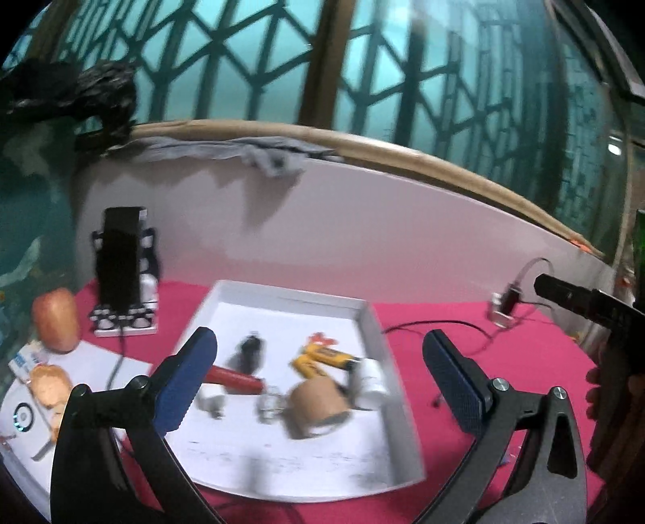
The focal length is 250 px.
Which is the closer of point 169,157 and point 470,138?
point 169,157

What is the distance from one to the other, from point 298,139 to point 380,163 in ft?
0.506

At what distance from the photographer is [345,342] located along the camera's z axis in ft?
1.199

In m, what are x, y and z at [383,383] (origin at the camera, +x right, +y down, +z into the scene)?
(0.075, 0.138, 0.257)

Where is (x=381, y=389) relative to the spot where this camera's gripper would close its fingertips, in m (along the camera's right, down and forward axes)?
(0.069, 0.104, 0.115)

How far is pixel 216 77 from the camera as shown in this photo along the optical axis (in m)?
0.440

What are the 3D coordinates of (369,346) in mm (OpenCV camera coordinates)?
(75, 123, 353)

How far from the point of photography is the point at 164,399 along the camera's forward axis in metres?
0.062

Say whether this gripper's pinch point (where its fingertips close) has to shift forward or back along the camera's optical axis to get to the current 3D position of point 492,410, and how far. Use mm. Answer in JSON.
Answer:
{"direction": "back", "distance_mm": 75}

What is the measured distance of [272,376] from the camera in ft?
0.922

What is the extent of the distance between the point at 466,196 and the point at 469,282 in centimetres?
20.8

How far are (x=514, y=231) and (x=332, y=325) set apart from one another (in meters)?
0.531

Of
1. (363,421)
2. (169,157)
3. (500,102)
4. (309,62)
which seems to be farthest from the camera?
(500,102)

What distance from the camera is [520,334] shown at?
43.9 centimetres

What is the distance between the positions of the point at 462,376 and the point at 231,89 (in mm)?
656

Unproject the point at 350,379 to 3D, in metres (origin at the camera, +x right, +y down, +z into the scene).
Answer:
(0.039, 0.144, 0.285)

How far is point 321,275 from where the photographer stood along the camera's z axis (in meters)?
0.454

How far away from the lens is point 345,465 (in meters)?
0.186

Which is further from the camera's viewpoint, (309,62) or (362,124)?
(362,124)

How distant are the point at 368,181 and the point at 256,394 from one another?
1.169 ft

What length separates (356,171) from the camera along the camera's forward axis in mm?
385

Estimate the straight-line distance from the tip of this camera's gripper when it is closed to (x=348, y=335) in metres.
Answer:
0.269

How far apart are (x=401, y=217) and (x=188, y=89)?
1.923ft

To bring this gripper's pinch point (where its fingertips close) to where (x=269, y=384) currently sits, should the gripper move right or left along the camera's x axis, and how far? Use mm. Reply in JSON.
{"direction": "left", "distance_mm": 58}

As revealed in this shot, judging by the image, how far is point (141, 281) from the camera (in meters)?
0.287

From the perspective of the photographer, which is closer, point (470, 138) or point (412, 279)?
point (412, 279)

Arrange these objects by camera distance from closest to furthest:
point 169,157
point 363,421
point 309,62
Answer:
point 363,421
point 169,157
point 309,62
